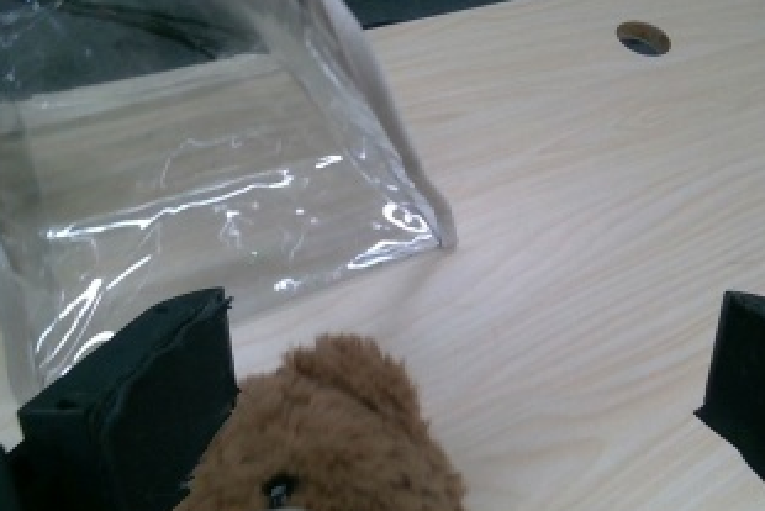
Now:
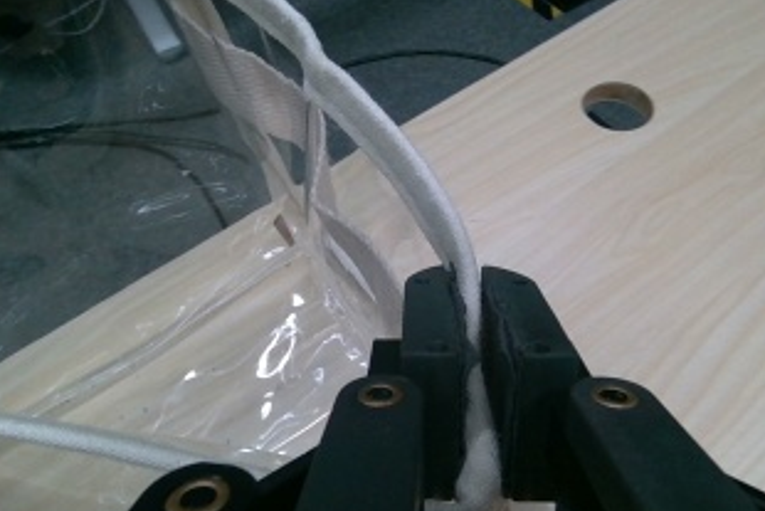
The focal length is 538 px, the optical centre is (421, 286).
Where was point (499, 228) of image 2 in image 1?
[535, 90]
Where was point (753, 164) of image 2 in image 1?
[735, 99]
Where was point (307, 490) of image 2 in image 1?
on the gripper
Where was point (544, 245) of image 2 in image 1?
[566, 109]
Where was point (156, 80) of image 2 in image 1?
out of view
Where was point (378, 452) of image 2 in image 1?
on the gripper
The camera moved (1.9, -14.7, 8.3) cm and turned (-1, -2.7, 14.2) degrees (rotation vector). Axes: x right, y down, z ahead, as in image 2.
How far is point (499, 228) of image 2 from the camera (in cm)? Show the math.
Same point in image 1: (535, 90)
Lens distortion: small
With the camera's turn undone = (535, 90) rotated by (1, 2.7, -14.2) degrees = (509, 52)
Parallax in y = 52 − 228 = -176 px
Pixels from centre = 52 − 286 = -234 px
Depth = (focal length × move down − pixels from centre × move ahead) / parallax = (538 × (-14.7) − (-234) × 8.3) / (-176) = (-7908.6 − (-1942.2)) / (-176) = -5966.4 / (-176) = 33.9 cm
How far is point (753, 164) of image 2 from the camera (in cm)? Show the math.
Same point in image 1: (735, 99)
Lens distortion: small
With the camera's turn undone = (735, 99) rotated by (1, 2.7, -14.2) degrees = (713, 6)
Parallax in y = 6 − 164 = -158 px
Pixels from centre = 6 − 286 = -280 px
Depth = (focal length × move down − pixels from centre × move ahead) / parallax = (538 × (-14.7) − (-280) × 8.3) / (-158) = (-7908.6 − (-2324)) / (-158) = -5584.6 / (-158) = 35.3 cm
